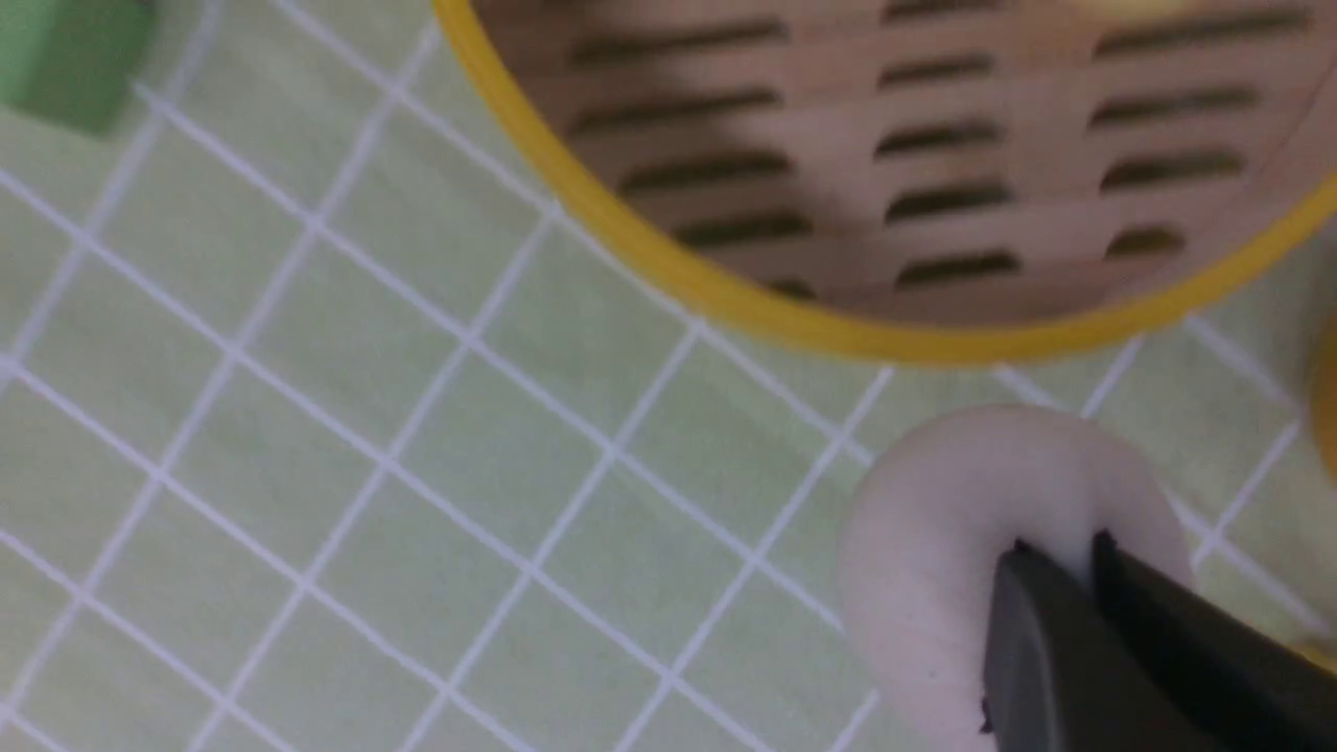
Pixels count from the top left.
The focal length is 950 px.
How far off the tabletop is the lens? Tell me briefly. It's 10.3 in up.
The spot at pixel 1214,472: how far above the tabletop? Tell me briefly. It's 0.0 in up.
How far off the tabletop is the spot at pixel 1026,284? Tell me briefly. It's 1.3 in up.
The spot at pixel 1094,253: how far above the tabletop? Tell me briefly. It's 1.3 in up.
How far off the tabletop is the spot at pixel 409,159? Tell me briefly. Its height is 0.0 in.
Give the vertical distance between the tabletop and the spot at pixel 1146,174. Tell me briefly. Its height is 1.2 in.
